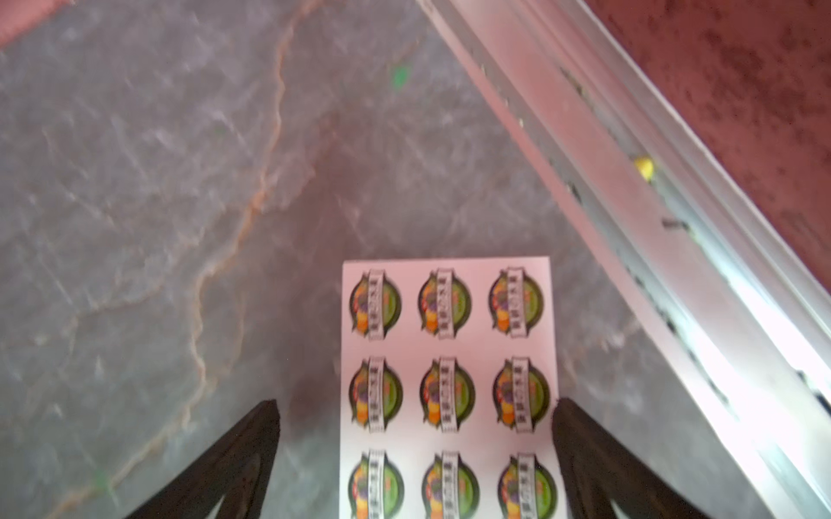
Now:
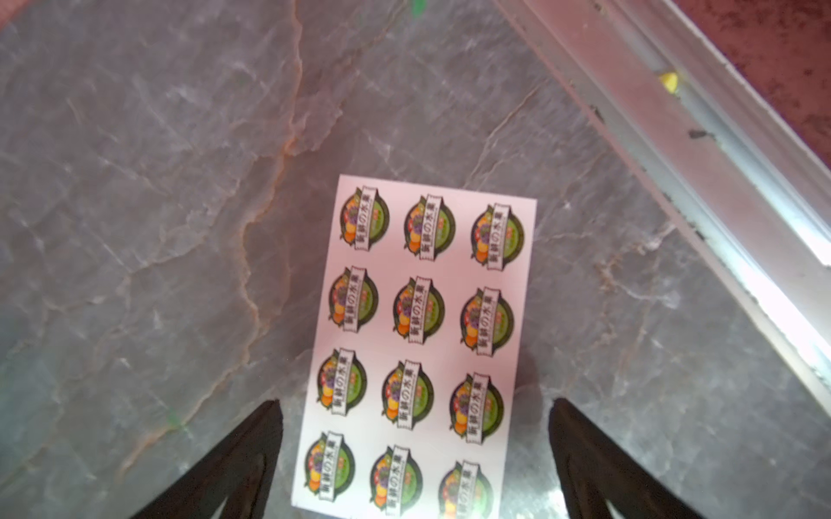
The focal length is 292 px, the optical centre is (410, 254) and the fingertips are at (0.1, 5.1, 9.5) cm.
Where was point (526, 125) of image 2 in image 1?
[496, 205]
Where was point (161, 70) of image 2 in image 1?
[140, 112]
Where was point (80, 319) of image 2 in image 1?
[19, 358]
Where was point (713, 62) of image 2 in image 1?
[692, 149]
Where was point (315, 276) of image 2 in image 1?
[268, 336]
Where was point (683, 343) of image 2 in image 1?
[646, 451]
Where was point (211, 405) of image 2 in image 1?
[142, 468]
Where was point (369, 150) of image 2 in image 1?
[337, 213]
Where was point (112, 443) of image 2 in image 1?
[30, 500]
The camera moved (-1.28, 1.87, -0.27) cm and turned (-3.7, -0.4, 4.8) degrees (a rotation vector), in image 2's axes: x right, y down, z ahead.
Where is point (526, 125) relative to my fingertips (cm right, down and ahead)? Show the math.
Same point in image 1: (496, 205)
Lens distortion: small, but non-square pixels can throw off triangulation
Estimated depth: about 11.1 cm
Right of the camera: about 4.4 cm
Down from the camera: about -4.6 cm
From the fingertips = (right, down, depth) - fingertips = (4.4, -4.6, 11.1) - (0.1, 5.1, 9.5) = (4.3, -9.7, 1.6) cm
Between the fingers? no
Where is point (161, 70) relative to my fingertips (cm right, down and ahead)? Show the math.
Same point in image 1: (140, 112)
Lens distortion: small
Without the rotation = (140, 112) rotated by (3.7, 0.4, -4.8) degrees = (123, 113)
Shift in y = 113 - 70 = 43 px
Pixels from centre = 113 - 254 = -141 px
Depth = (focal length * move down - pixels from centre * move ahead) / shift = (292 * 1.87 - (-141) * (-0.27)) / 43 = (546.04 - 38.07) / 43 = 507.97 / 43 = 11.8 cm
Right of the camera: about -10.1 cm
Down from the camera: about -6.9 cm
From the fingertips = (right, down, depth) - fingertips = (-10.1, -6.9, 11.8) - (0.1, 5.1, 9.5) = (-10.2, -12.0, 2.3) cm
Between the fingers? no
